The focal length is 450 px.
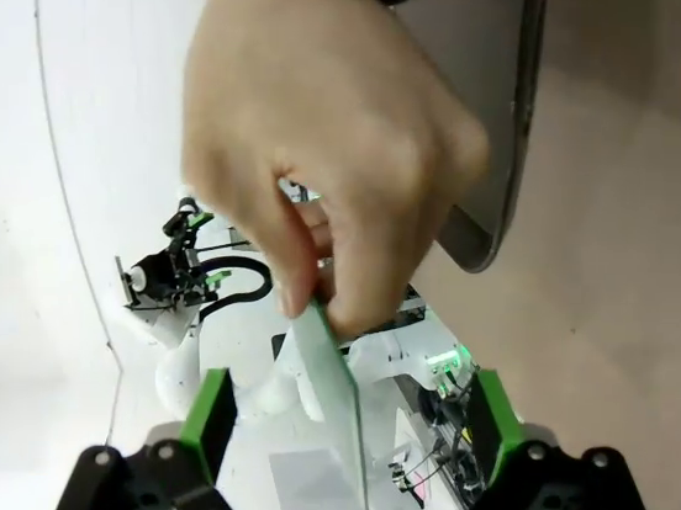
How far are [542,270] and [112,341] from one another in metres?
3.819

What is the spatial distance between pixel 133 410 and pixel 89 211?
65.26 inches

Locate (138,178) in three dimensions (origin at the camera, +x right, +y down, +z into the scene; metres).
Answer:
(-1.479, -0.567, 2.977)

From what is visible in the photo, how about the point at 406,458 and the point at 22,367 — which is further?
the point at 22,367

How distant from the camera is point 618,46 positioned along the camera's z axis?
31.3cm

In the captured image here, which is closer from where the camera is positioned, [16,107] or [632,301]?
[632,301]

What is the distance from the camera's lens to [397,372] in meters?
1.012

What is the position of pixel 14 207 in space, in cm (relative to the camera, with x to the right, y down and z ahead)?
(-247.9, -36.5, 269.5)

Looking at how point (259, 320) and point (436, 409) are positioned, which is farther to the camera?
point (259, 320)

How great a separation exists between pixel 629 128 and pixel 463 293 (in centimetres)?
41.4

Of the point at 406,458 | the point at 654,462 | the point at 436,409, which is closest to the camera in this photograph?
the point at 654,462

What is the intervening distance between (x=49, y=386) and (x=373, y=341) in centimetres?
375.2

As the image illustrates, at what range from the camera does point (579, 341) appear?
0.440 metres

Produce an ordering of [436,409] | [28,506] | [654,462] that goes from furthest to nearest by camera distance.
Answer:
[28,506]
[436,409]
[654,462]

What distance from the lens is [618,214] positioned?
0.362m

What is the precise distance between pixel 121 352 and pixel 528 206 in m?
3.886

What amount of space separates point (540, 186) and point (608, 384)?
0.777 ft

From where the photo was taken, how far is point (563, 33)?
0.378 meters

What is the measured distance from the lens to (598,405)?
41.1cm

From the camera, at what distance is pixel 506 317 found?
1.911 feet

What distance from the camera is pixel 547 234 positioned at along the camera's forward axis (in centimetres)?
47.5

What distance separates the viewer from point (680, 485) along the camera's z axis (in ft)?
0.939

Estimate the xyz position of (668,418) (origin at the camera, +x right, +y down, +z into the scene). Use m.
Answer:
(0.307, 0.153, 0.312)
